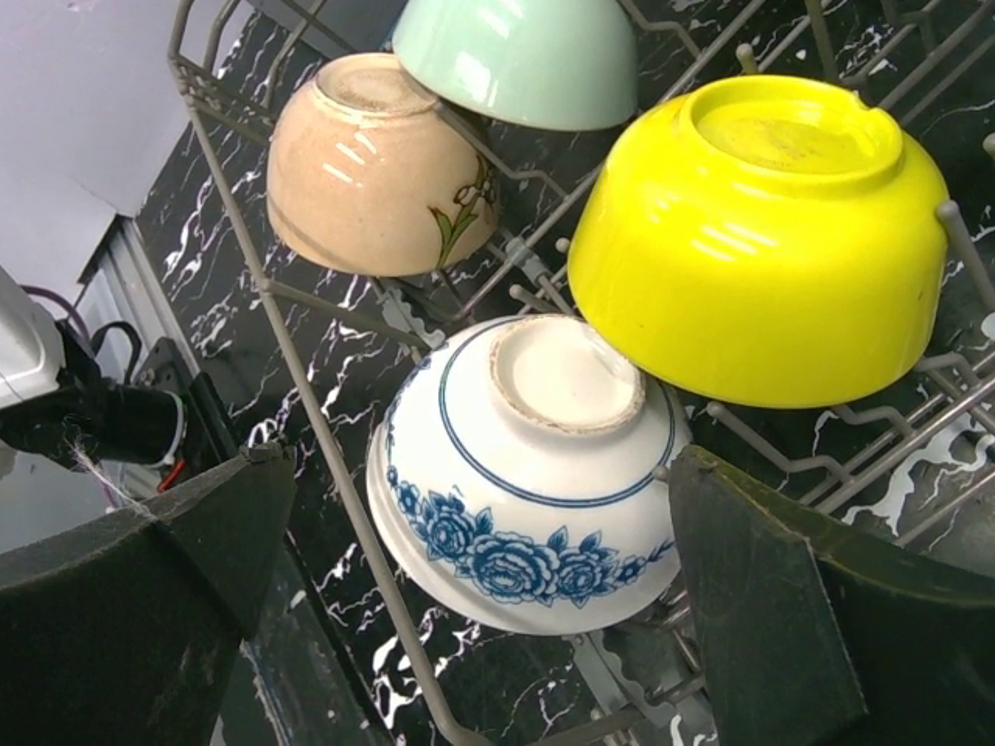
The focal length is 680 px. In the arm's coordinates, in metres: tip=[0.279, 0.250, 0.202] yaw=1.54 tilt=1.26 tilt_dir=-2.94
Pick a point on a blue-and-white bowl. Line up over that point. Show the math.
Blue-and-white bowl: pixel (526, 435)
Spot straight below the gripper: (590, 488)
Gap right in the image ≈ -0.013 m
Gap up in the image ≈ 0.016 m
Image right, in the arm's axes = (cos(yaw), sin(yaw)) = (cos(1.54), sin(1.54)) = (0.031, 1.000)
Image up, in the arm's axes = (-sin(yaw), cos(yaw)) = (-1.000, 0.031)
Move = gap right × image right + gap up × image up = -0.013 × (0.031, 1.000) + 0.016 × (-1.000, 0.031) = (-0.016, -0.013) m
Goal = tip + move = (0.279, 0.250) + (-0.016, -0.013) = (0.263, 0.237) m
Distance to move = √((-0.016)² + (-0.013)²) = 0.021 m
Already lined up (within 0.02 m)? 0.021 ≥ 0.02, so no
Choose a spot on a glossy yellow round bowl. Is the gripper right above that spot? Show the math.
Glossy yellow round bowl: pixel (759, 247)
Spot straight below the gripper: (590, 488)
Gap right in the image ≈ 0.056 m
Gap up in the image ≈ 0.052 m
Image right, in the arm's axes = (cos(yaw), sin(yaw)) = (cos(1.54), sin(1.54)) = (0.031, 1.000)
Image up, in the arm's axes = (-sin(yaw), cos(yaw)) = (-1.000, 0.031)
Move = gap right × image right + gap up × image up = 0.056 × (0.031, 1.000) + 0.052 × (-1.000, 0.031) = (-0.050, 0.058) m
Goal = tip + move = (0.279, 0.250) + (-0.050, 0.058) = (0.229, 0.308) m
Distance to move = √((-0.050)² + 0.058²) = 0.077 m
Lined up (within 0.02 m)? 0.077 ≥ 0.02, so no
